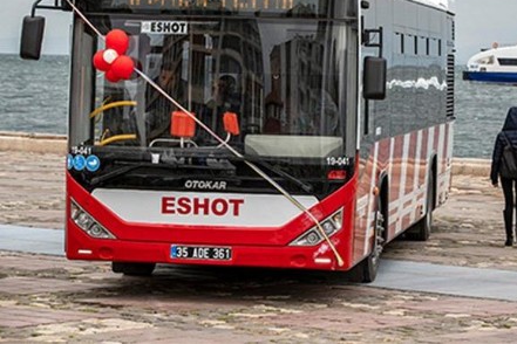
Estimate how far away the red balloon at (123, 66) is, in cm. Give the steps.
Opposite edges: (108, 72), (134, 72)
Real span ≈ 20.7 cm
Apparent span = 134 − 108 = 26 px
Focal length ≈ 1830 px
Distance from the camera = focal length × real span / apparent span = 1830 × 20.7 / 26 = 1457.0 cm
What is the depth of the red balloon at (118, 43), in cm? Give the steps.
Opposite edges: (119, 28), (119, 54)
Real span ≈ 19.8 cm
Apparent span = 54 − 28 = 26 px
Distance from the camera = focal length × real span / apparent span = 1830 × 19.8 / 26 = 1393.6 cm
